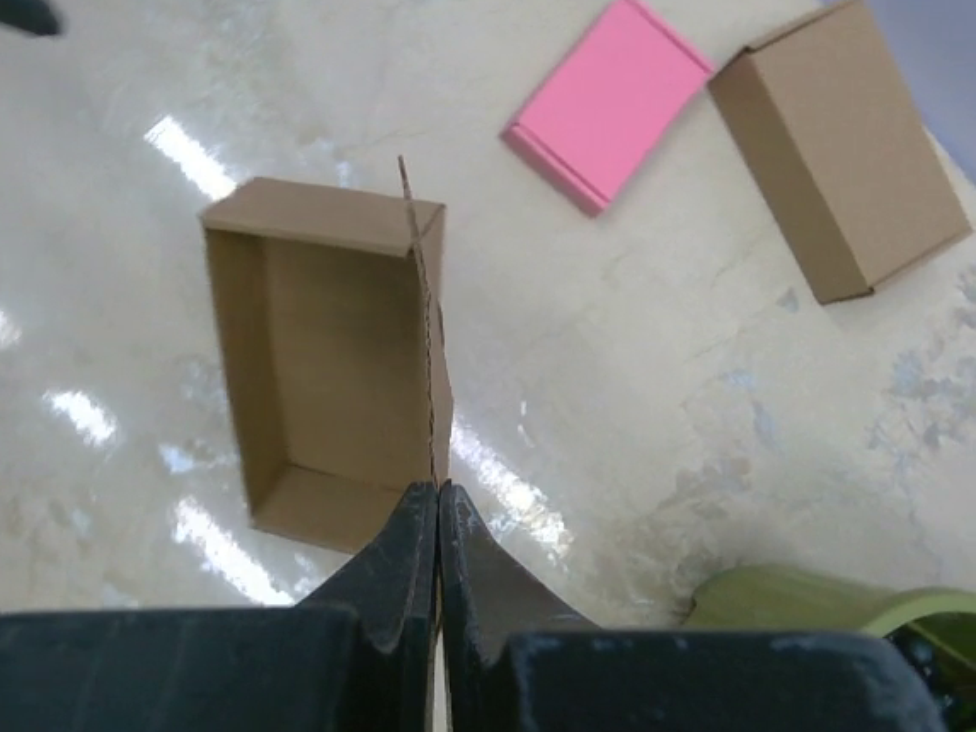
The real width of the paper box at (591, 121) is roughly 8.0 cm.
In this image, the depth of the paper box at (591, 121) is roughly 43.6 cm.
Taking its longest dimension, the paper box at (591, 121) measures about 13.2 cm.
